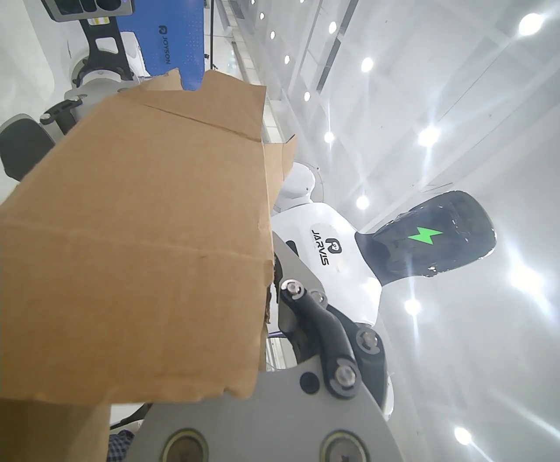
farther from camera (the cardboard at pixel 132,262 vs pixel 364,53): pixel 364,53
3D distance between pixel 330,327 and the cardboard at pixel 132,262: 6.6 centimeters
pixel 405,319 camera depth: 394.6 centimeters
pixel 150,367 distance from viewpoint: 4.8 centimeters
pixel 405,319 to pixel 150,367 dist: 501.1 centimeters
3D distance between pixel 47,352 and pixel 266,229: 6.8 centimeters
depth difference (pixel 439,400 farther than pixel 47,352): 353.6 centimeters
